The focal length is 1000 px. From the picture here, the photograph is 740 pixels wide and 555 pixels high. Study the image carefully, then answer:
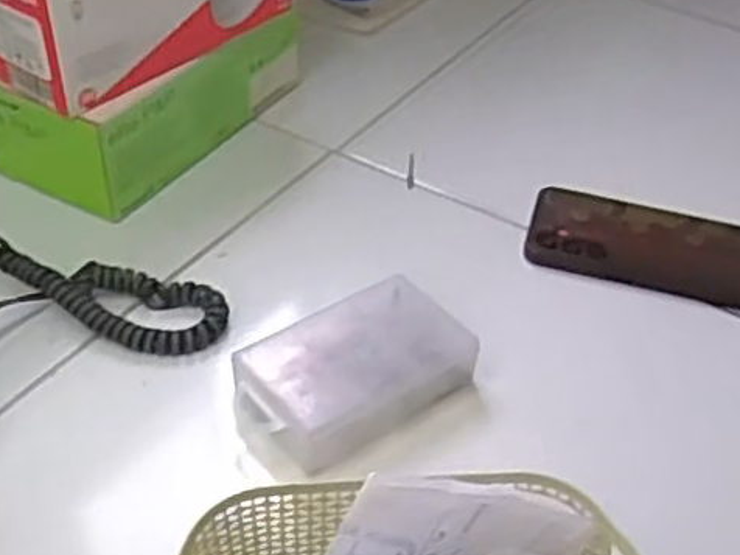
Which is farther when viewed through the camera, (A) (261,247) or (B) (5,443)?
(A) (261,247)

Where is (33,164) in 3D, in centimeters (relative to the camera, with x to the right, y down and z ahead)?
(-21.4, -7.2, 64.2)

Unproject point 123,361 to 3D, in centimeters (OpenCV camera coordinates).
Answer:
(-13.6, 4.7, 55.7)

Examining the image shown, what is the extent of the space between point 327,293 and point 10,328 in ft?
0.599

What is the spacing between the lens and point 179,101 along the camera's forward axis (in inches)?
26.07

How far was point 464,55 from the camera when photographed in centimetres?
86.3

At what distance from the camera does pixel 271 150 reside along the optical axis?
2.353 feet

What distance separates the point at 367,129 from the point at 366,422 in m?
0.305

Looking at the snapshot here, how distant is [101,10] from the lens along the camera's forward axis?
0.582m

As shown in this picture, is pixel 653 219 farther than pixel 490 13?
No

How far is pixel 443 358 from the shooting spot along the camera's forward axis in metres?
0.532

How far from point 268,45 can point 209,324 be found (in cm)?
25.0

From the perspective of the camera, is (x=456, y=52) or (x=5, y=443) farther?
(x=456, y=52)

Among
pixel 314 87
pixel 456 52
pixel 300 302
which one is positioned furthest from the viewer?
pixel 456 52

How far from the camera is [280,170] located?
70.2cm

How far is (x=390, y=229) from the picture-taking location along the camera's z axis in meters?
0.665

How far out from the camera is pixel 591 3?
37.38 inches

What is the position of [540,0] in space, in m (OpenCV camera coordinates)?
(0.160, -0.260, 0.937)

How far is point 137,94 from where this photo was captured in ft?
2.056

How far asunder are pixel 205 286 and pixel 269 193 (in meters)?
0.114

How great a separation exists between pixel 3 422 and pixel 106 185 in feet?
0.554

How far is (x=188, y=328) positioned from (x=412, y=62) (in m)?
0.366

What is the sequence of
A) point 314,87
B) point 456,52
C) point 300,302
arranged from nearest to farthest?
point 300,302 → point 314,87 → point 456,52
